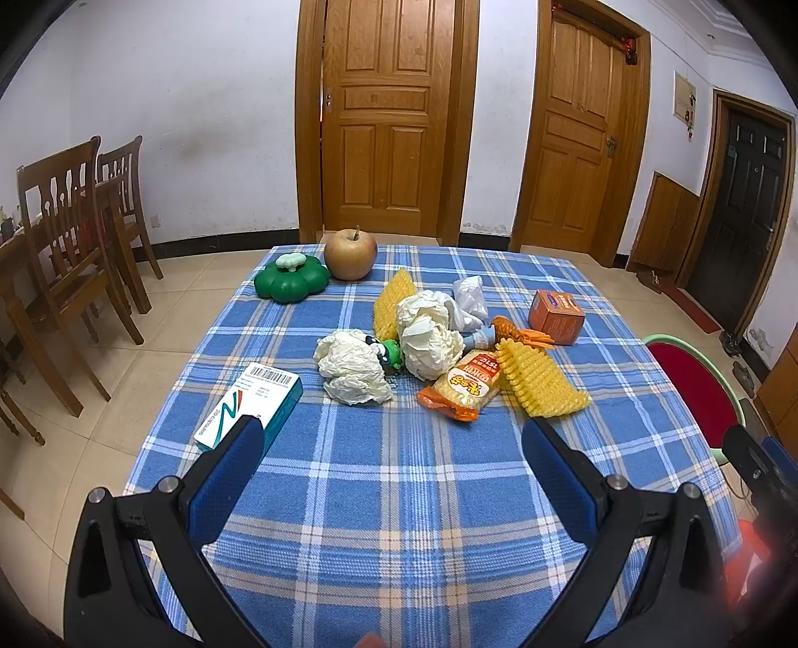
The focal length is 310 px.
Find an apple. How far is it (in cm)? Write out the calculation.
Location: (350, 250)
Opposite edges: (329, 239), (371, 267)
Size in pixels = √((371 − 329)² + (267 − 239)²) = 50 px
Physical size ≈ 6.5 cm
Distance from the camera = focal length × physical size / size in pixels = 310 × 6.5 / 50 = 40.3 cm
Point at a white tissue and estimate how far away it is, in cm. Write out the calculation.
Location: (344, 358)
Opposite edges: (334, 331), (363, 402)
Size in pixels = √((363 − 334)² + (402 − 331)²) = 77 px
Physical size ≈ 6.0 cm
Distance from the camera = focal length × physical size / size in pixels = 310 × 6.0 / 77 = 24.2 cm
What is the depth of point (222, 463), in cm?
7.2
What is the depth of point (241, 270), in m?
1.60
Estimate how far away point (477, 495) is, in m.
0.18
